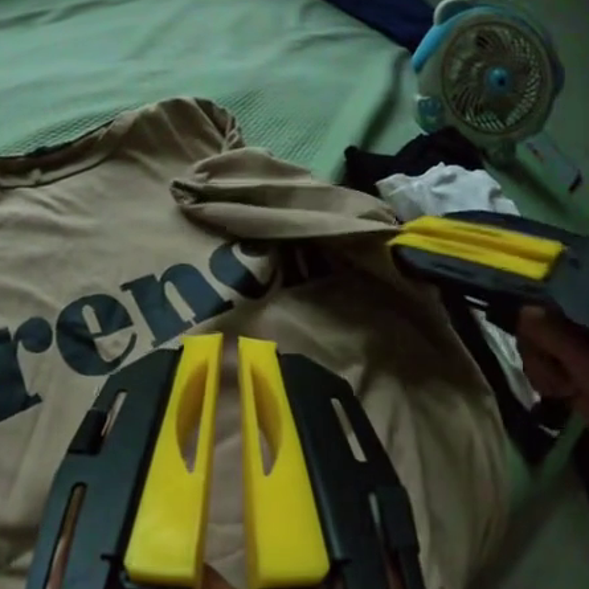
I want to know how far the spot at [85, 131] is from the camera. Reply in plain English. That's 18.8 inches.
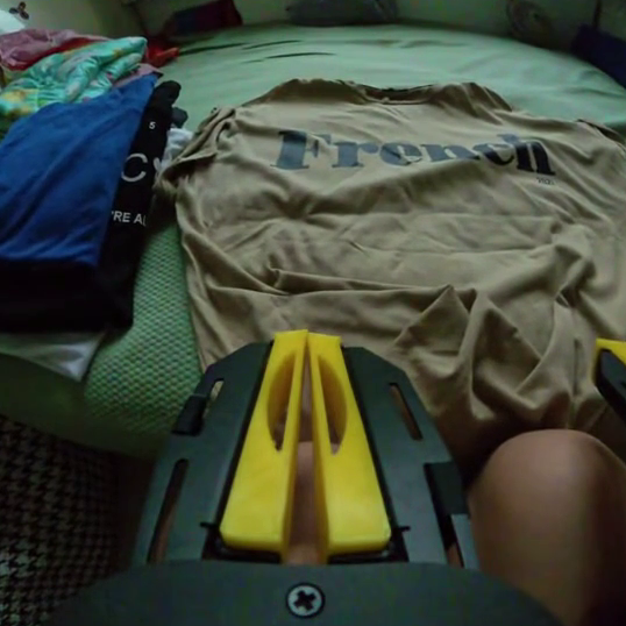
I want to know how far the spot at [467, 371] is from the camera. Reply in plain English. That's 12.1 inches.
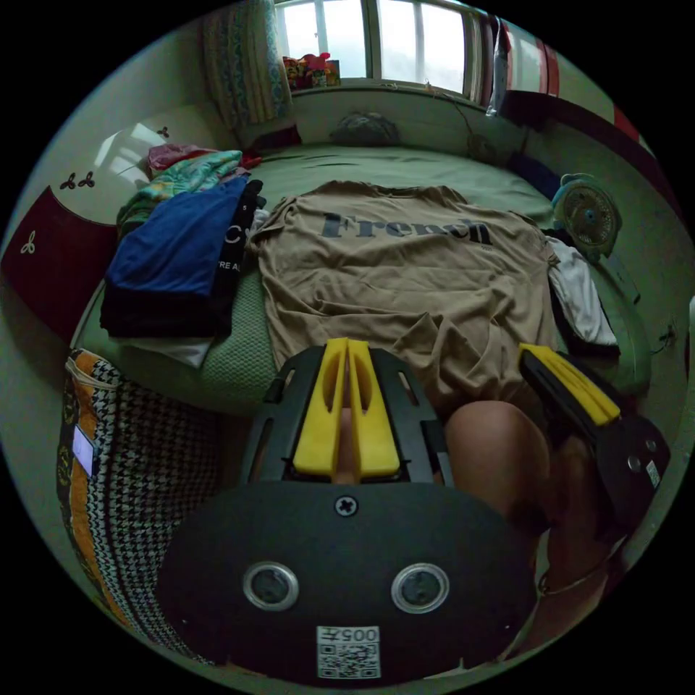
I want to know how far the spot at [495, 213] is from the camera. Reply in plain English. That's 20.8 inches.
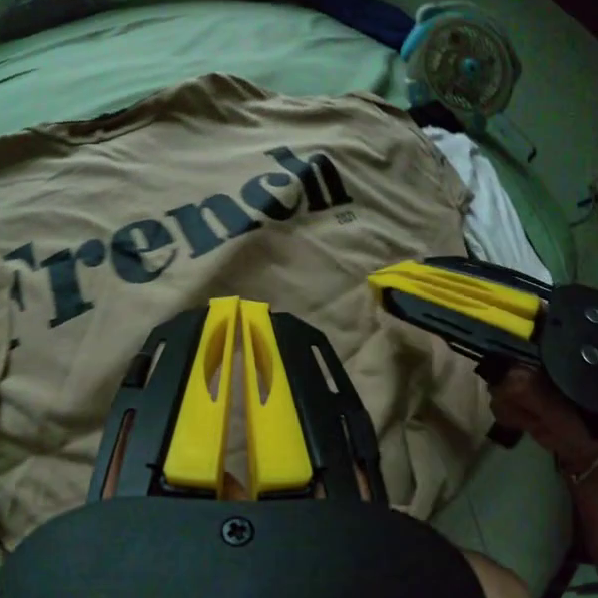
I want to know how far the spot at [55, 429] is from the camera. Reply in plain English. That's 7.1 inches.
